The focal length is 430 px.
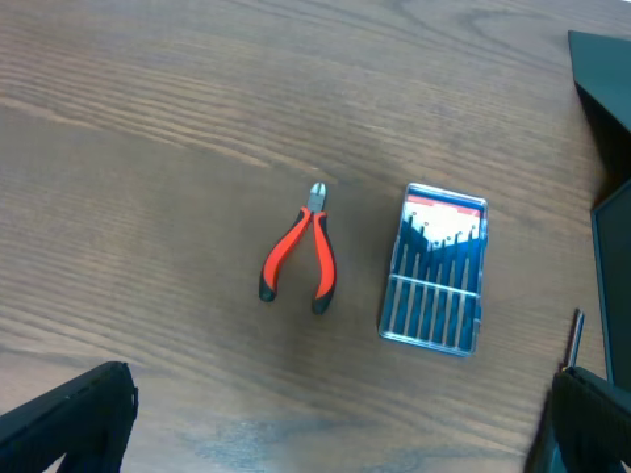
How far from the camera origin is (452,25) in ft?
1.508

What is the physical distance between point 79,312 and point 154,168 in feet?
0.425

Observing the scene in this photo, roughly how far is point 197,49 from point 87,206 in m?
0.194

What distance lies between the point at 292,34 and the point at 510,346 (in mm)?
366

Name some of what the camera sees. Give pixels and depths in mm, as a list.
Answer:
- pliers (325,251): 334 mm
- blue-and-white ribbed plastic bit case (437,268): 328 mm

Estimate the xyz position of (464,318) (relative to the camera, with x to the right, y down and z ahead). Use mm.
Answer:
(111, 61, 311)

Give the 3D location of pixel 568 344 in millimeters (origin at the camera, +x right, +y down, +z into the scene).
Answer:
(193, 83, 311)

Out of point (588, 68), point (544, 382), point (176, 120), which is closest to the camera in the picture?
point (544, 382)

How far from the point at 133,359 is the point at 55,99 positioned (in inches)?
10.18

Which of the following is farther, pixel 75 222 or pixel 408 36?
pixel 408 36

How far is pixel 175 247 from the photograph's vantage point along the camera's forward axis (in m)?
0.343

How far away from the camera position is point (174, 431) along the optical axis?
0.939ft

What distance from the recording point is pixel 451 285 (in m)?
0.321

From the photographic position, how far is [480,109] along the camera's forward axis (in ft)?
1.341

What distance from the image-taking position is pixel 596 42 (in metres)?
0.450

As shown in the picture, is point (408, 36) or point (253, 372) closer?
point (253, 372)

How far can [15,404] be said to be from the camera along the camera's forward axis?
293mm

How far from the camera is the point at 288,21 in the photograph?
0.457m
